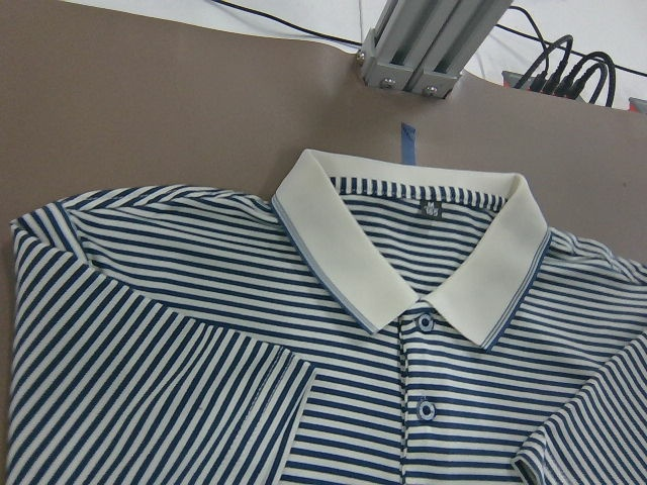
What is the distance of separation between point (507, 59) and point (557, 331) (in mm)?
365

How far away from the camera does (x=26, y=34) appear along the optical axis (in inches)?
11.19

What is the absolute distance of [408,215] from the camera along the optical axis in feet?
0.978

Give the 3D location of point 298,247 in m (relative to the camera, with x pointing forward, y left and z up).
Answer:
(0.266, 0.014, -0.001)

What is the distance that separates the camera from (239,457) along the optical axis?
0.225 m

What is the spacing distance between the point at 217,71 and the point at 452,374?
0.240 m

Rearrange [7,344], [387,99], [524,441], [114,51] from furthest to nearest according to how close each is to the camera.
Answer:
[387,99], [114,51], [524,441], [7,344]

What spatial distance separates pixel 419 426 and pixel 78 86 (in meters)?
0.277

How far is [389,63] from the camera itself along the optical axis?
31.6cm

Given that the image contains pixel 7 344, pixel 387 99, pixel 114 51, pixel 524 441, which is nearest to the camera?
pixel 7 344

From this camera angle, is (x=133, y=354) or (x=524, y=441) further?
(x=524, y=441)

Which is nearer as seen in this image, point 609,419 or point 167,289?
point 167,289

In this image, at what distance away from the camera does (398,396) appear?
25.5cm

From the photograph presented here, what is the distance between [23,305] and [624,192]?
16.08 inches

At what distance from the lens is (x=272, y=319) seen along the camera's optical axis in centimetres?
25.6

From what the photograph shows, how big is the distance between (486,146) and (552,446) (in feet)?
0.669

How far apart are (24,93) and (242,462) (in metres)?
0.238

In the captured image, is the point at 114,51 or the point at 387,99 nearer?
the point at 114,51

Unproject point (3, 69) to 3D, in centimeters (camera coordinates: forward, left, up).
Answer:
(27.2, 18.7, 10.3)

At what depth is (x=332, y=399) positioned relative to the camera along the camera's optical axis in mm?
247

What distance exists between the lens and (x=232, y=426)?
0.230 metres

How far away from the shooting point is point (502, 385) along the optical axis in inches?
10.86

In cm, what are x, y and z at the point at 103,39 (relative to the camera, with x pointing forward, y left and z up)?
(29.7, 13.9, 13.0)
